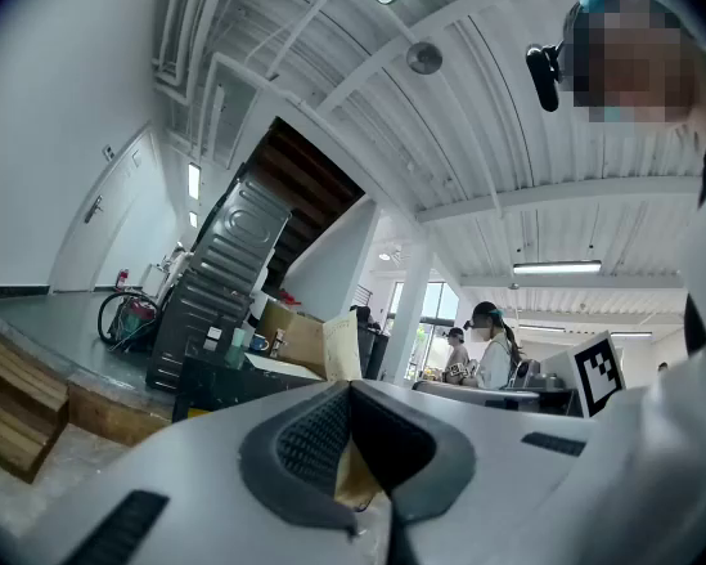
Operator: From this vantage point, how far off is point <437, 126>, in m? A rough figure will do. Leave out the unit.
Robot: 1.3
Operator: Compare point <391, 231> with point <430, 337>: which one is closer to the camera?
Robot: point <391, 231>
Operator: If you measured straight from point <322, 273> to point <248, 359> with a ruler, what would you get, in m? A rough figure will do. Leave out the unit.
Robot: 1.6
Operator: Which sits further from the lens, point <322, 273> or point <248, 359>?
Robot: point <322, 273>
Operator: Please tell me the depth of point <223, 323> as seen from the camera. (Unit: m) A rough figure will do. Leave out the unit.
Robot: 1.1
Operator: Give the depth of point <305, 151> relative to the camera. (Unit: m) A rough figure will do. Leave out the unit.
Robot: 1.8
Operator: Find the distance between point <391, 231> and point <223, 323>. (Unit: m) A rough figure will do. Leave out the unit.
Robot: 2.6
